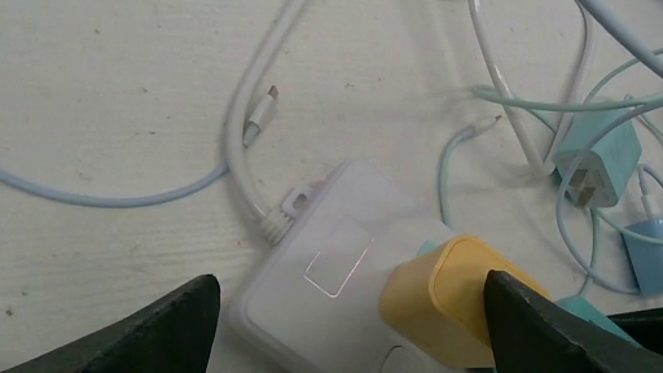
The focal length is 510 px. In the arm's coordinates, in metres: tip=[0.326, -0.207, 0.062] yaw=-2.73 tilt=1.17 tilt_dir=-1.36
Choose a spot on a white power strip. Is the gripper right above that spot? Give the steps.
White power strip: pixel (307, 307)
Spot straight below the gripper: (318, 294)
Error right in the image ≈ -0.004 m
Error up in the image ≈ -0.005 m
Image right, in the arm's axes = (cos(yaw), sin(yaw)) = (cos(-2.73), sin(-2.73)) = (-0.916, -0.400)
Image up, in the arm's axes = (-sin(yaw), cos(yaw)) = (0.400, -0.916)
Move = error right × image right + error up × image up = -0.004 × (-0.916, -0.400) + (-0.005) × (0.400, -0.916) = (0.002, 0.006) m
Goal = tip + move = (0.326, -0.207) + (0.002, 0.006) = (0.328, -0.201) m
Length of the move = √(0.002² + 0.006²) = 0.006 m
Lined up (within 0.02 m)? 0.006 < 0.02, so yes
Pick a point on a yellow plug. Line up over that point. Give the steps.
Yellow plug: pixel (433, 294)
Spot straight below the gripper: (318, 294)
Error right in the image ≈ 0.019 m
Error up in the image ≈ -0.004 m
Image right, in the arm's axes = (cos(yaw), sin(yaw)) = (cos(-2.73), sin(-2.73)) = (-0.916, -0.400)
Image up, in the arm's axes = (-sin(yaw), cos(yaw)) = (0.400, -0.916)
Move = error right × image right + error up × image up = 0.019 × (-0.916, -0.400) + (-0.004) × (0.400, -0.916) = (-0.019, -0.004) m
Goal = tip + move = (0.326, -0.207) + (-0.019, -0.004) = (0.307, -0.211) m
Length of the move = √((-0.019)² + (-0.004)²) = 0.019 m
Lined up already (within 0.02 m)? 0.019 < 0.02, so yes
